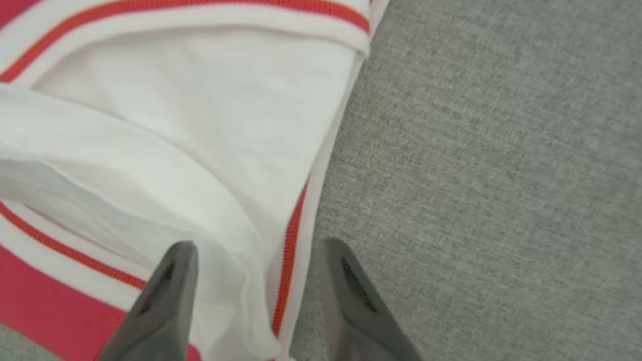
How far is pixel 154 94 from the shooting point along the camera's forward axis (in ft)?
0.39

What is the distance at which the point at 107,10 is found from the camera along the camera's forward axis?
112 millimetres

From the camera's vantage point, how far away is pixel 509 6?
0.460ft

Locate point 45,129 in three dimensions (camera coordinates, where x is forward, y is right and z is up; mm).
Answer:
(112, -74, 14)

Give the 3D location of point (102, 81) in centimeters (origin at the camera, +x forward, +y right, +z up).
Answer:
(11.8, -6.0, 2.8)

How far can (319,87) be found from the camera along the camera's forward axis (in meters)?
0.12

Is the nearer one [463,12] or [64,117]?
[64,117]

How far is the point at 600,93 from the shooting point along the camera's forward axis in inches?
5.60

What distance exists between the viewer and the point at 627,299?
0.476ft

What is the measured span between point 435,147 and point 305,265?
0.05 metres

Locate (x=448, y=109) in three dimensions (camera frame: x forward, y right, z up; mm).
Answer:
(139, 36, 20)

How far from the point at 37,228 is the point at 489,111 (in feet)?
0.47

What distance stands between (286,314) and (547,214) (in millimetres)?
81

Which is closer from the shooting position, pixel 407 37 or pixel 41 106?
pixel 41 106

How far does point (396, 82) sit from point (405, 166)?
0.02 meters

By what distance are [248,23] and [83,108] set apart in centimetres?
4.9

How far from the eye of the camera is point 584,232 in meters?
0.14

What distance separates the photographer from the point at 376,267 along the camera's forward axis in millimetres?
140

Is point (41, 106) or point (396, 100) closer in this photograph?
point (41, 106)

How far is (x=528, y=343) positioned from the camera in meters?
0.14
